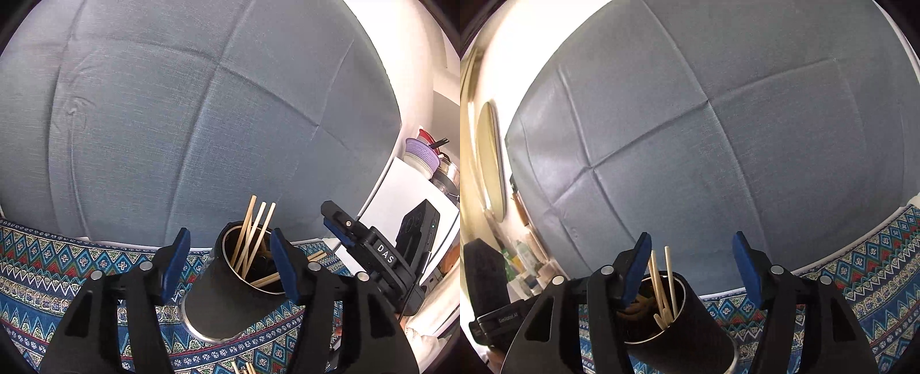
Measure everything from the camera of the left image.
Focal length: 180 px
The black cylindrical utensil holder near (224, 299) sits 15 centimeters from the camera.
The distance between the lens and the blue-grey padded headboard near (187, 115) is 19 centimeters.
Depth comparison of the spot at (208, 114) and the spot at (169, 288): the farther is the spot at (208, 114).
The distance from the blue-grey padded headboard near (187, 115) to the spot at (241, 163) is 11 centimeters.
